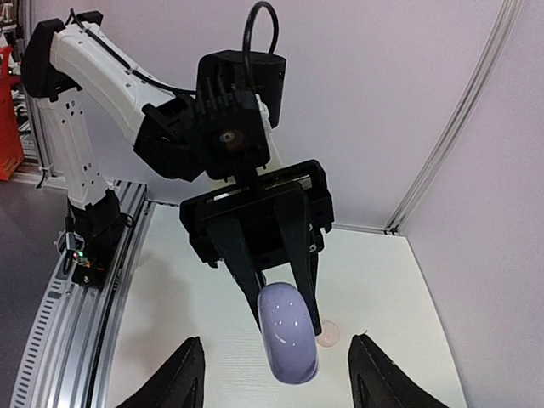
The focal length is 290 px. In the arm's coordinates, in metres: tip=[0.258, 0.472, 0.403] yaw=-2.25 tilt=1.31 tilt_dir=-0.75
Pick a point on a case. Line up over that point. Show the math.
Case: at (287, 340)
Where the gripper would land: (268, 363)
Gap right in the picture: about 0.007 m
Gap up in the picture: about 0.008 m
Picture right, in the arm's axes = (cos(yaw), sin(yaw)) = (cos(-2.25), sin(-2.25)) = (-0.628, -0.778)
Picture up, in the arm's axes = (-sin(yaw), cos(yaw)) = (0.778, -0.628)
Move = gap right * picture right + gap up * picture up = 0.007 * (-0.628, -0.778) + 0.008 * (0.778, -0.628) = (0.002, -0.010) m
Target = tip + move = (0.258, 0.472) + (0.002, -0.010) = (0.260, 0.462) m
Distance to move = sqrt(0.002^2 + (-0.010)^2) = 0.010 m
Lined up to begin with (within 0.02 m)? 0.010 < 0.02, so yes
